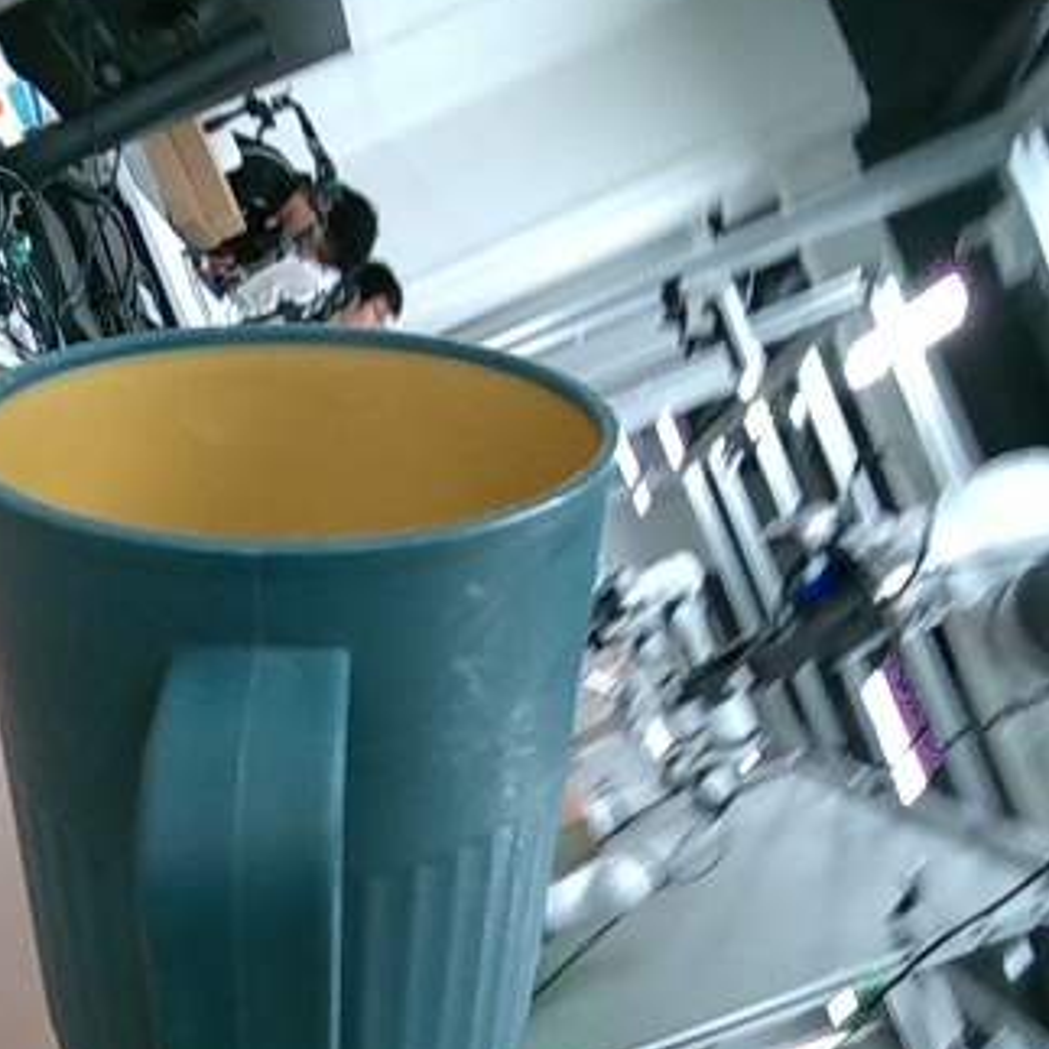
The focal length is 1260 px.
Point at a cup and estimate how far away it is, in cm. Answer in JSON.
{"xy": [287, 556], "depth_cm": 11.6}
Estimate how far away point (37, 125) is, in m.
1.24
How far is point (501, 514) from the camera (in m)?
0.12
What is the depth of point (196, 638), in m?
0.12
